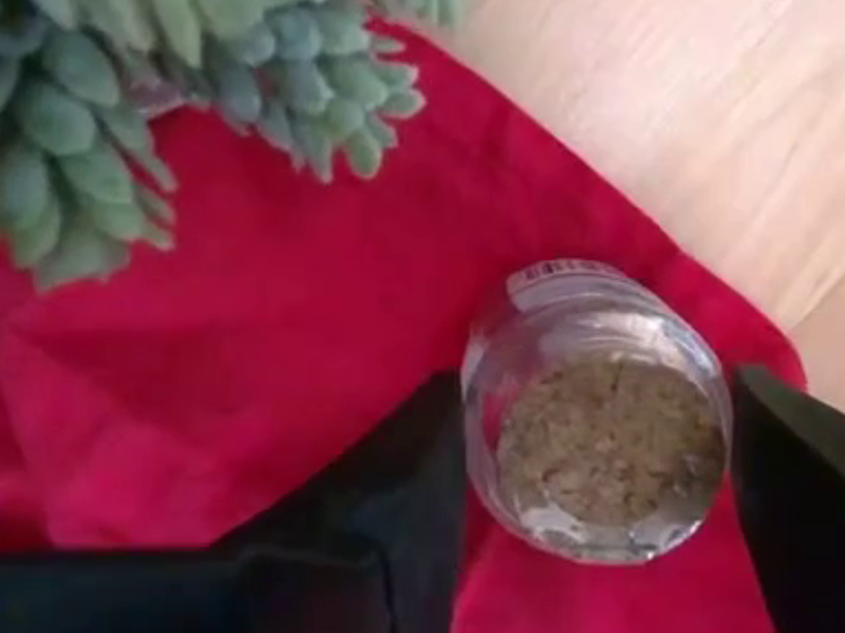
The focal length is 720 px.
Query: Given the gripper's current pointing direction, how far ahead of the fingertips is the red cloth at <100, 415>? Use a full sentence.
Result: The forward offset of the red cloth at <100, 415> from the gripper's fingertips along the approach axis is 0.5 in.
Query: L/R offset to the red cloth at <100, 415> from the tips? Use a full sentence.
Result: The left-right offset of the red cloth at <100, 415> with respect to the end effector is 3.3 in left.
